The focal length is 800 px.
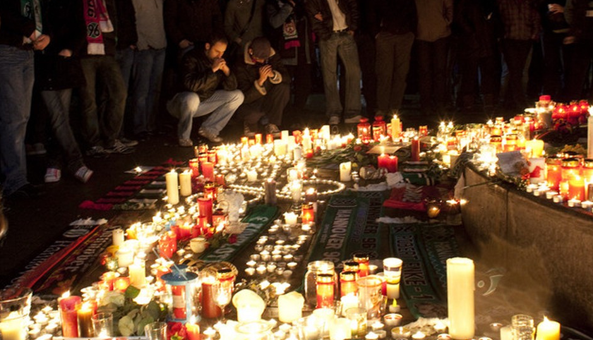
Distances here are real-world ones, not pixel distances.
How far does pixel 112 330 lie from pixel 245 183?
362cm

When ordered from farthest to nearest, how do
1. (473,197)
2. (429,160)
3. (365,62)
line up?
(365,62), (429,160), (473,197)

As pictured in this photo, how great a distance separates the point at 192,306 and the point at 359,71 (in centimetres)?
695

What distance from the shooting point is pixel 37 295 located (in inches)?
186

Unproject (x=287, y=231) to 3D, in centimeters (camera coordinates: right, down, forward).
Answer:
(-6, 45, 581)

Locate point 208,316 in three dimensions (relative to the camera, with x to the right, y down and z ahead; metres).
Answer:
(-0.46, 0.77, 4.21)

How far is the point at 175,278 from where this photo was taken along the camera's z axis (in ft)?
13.1

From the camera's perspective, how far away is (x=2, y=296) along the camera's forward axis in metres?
3.94

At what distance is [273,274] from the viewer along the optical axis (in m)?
4.93

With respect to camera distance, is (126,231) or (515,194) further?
(126,231)

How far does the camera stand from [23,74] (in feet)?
22.9

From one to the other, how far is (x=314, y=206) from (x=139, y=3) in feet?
14.7

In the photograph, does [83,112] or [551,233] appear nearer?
[551,233]

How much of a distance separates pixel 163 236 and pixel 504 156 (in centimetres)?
226

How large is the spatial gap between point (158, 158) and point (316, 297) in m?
4.76

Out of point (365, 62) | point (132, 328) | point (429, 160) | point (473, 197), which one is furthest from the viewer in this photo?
point (365, 62)

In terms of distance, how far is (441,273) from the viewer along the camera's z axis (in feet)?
15.5

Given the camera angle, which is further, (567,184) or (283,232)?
(283,232)

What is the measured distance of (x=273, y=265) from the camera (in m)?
5.00

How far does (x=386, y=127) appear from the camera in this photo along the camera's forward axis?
357 inches

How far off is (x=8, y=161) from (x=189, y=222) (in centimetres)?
214

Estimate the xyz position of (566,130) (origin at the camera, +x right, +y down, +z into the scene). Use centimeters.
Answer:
(227, -33, 660)

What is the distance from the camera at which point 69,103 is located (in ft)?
25.8
